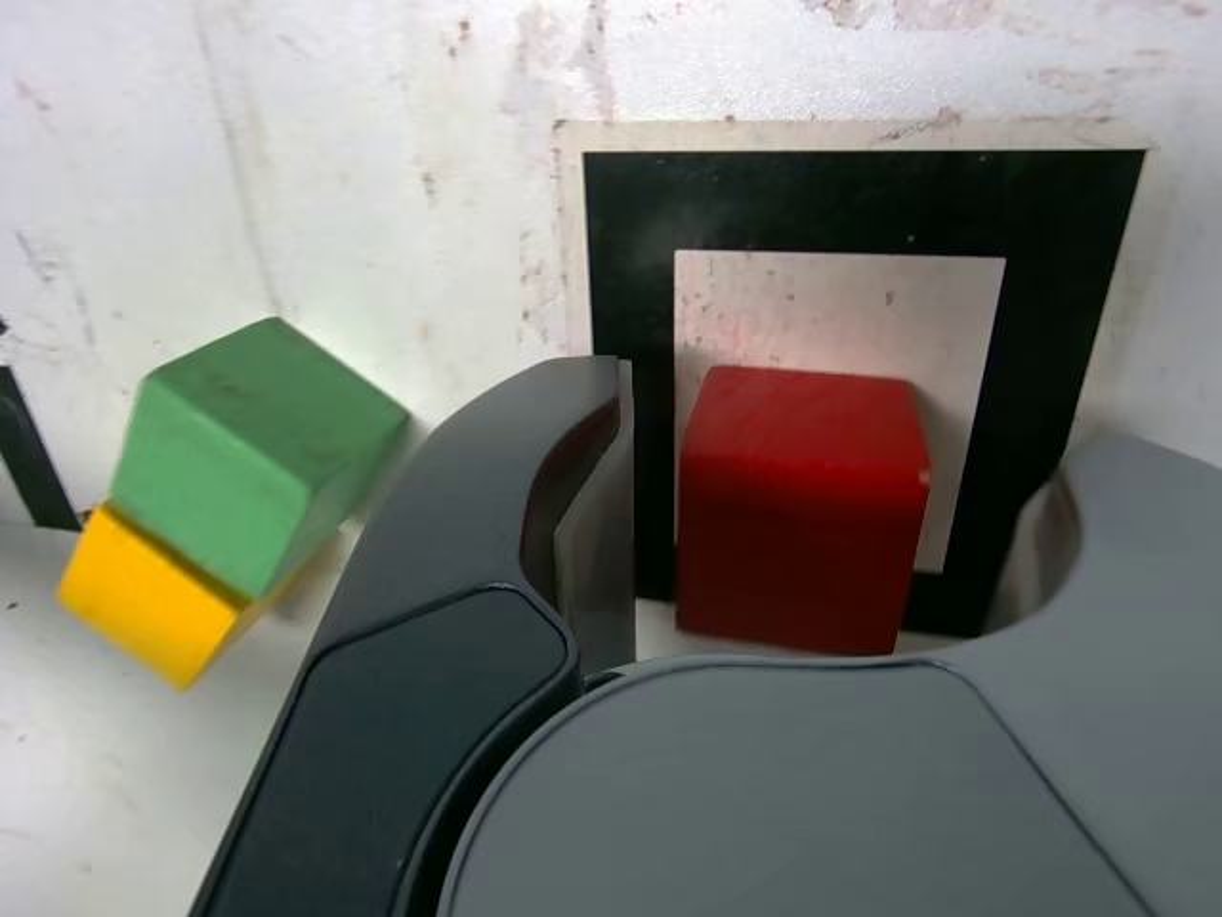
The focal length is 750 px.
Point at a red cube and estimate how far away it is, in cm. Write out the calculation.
Location: (804, 467)
Edges: (680, 499), (922, 521)
Size in pixels = sqrt((922 - 680)^2 + (521 - 499)^2) = 243 px
Physical size: about 3.8 cm
Distance = focal length * physical size / size in pixels = 750 * 3.8 / 243 = 11.7 cm
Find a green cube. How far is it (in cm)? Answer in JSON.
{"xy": [260, 440], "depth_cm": 14.8}
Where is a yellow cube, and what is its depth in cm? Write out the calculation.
Location: (138, 591)
Edges: (75, 555), (225, 645)
Size in pixels = sqrt((225 - 75)^2 + (645 - 555)^2) = 175 px
Physical size: about 4.0 cm
Distance = focal length * physical size / size in pixels = 750 * 4.0 / 175 = 17.1 cm
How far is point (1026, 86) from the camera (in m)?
0.120
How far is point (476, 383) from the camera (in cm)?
17.2
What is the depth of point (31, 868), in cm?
34.7
